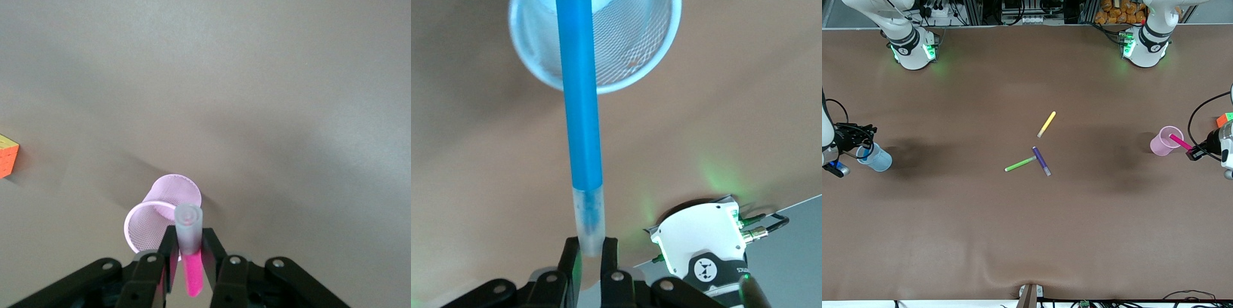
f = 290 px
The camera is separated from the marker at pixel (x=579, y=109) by 12.4 cm.
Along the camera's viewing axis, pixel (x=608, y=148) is 38.5 cm out.
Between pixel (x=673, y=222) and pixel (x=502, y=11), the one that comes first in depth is pixel (x=502, y=11).
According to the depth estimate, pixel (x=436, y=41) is 23.3 cm from the camera.
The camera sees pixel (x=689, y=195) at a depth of 53.8 cm.
